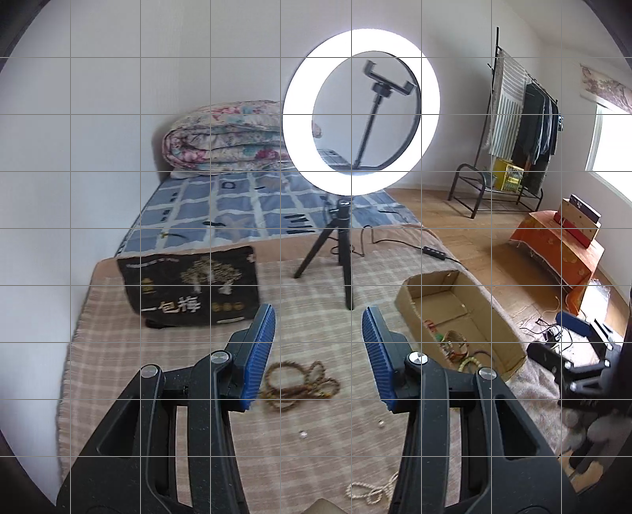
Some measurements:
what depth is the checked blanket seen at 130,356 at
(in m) About 0.296 m
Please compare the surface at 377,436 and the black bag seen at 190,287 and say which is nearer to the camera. The surface at 377,436
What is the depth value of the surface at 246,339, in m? About 0.088 m
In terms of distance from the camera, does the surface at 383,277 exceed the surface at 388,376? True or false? True
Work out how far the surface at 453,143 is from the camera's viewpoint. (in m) About 1.810 m
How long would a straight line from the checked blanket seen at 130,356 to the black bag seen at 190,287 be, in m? About 0.177 m
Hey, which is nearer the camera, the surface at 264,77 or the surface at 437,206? The surface at 264,77
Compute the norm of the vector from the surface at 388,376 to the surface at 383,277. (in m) About 0.479 m
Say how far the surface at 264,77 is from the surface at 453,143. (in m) About 1.676 m
